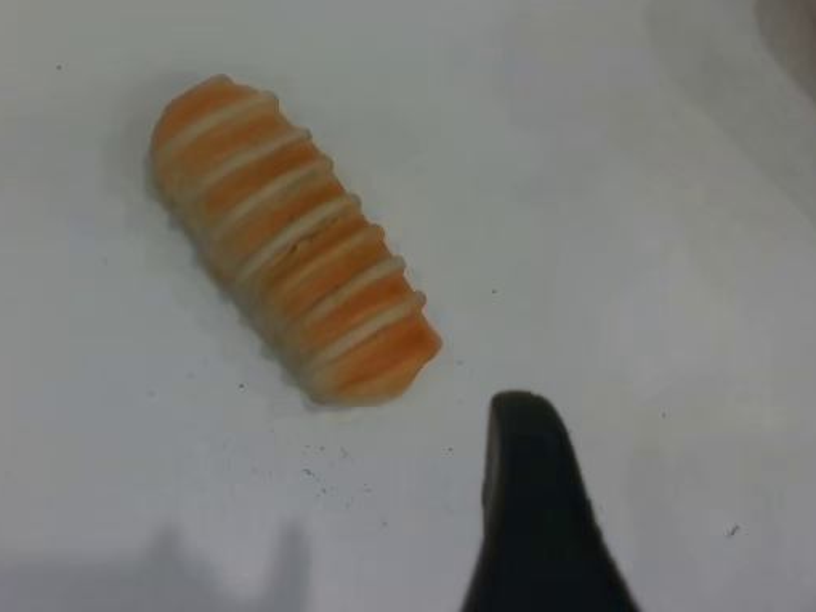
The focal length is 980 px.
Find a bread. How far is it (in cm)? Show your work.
Pixel: (278, 228)
Edge pixels: (181, 94), (402, 393)
Size in the image = √((402 - 181)² + (393 - 94)²) = 372 px
Actual size ≈ 11.9 cm
Depth = focal length × actual size / size in the image = 980 × 11.9 / 372 = 31.3 cm
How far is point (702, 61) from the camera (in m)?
0.416
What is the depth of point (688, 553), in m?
0.337
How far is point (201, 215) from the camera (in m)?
0.311
